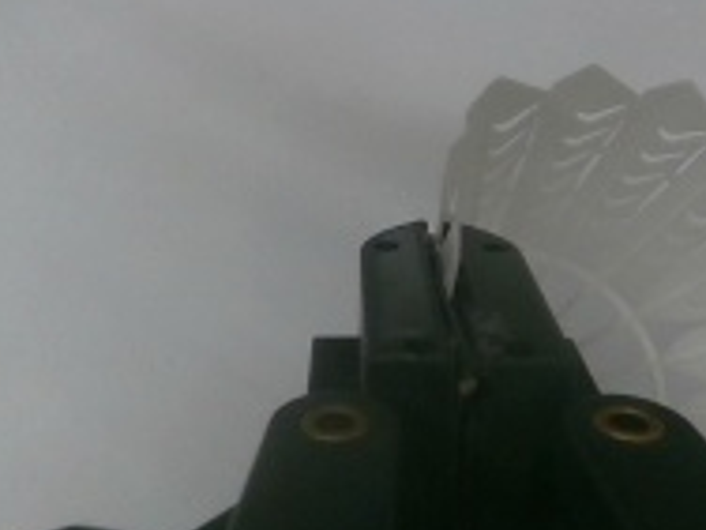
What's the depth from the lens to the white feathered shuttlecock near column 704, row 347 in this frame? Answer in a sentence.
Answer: In camera coordinates, the white feathered shuttlecock near column 704, row 347 has a depth of 6.3 inches.
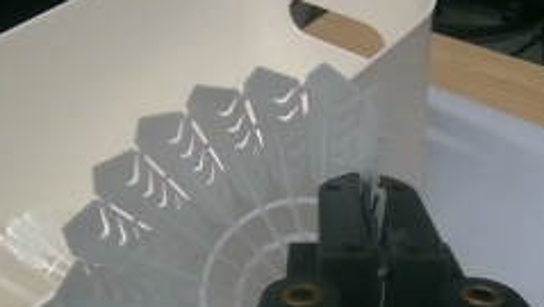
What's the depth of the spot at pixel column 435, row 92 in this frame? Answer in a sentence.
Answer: In camera coordinates, the spot at pixel column 435, row 92 has a depth of 16.0 inches.
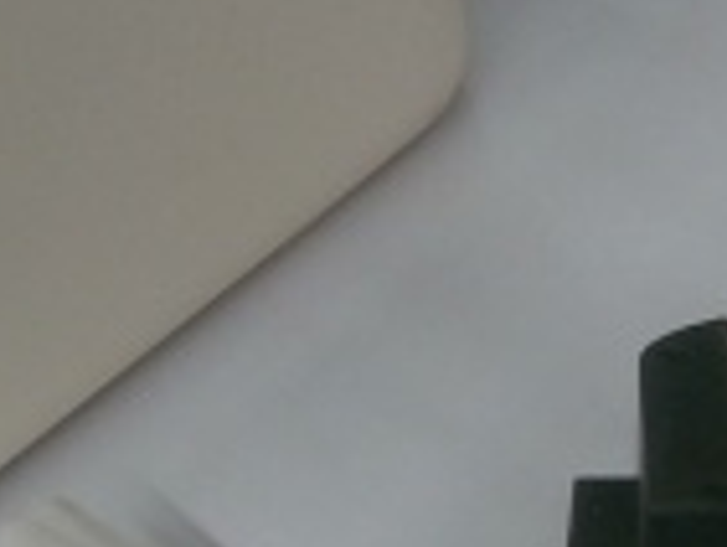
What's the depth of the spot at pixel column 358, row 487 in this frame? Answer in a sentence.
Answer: In camera coordinates, the spot at pixel column 358, row 487 has a depth of 10.1 inches.
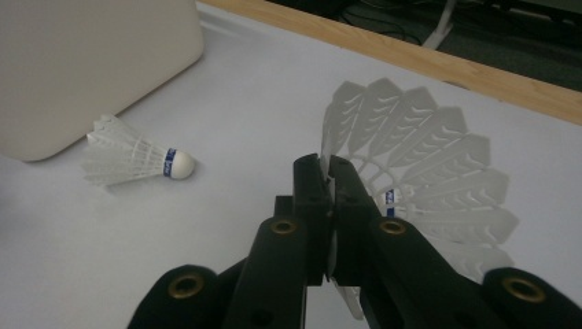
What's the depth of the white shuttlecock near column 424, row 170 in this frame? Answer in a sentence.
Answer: In camera coordinates, the white shuttlecock near column 424, row 170 has a depth of 6.3 inches.
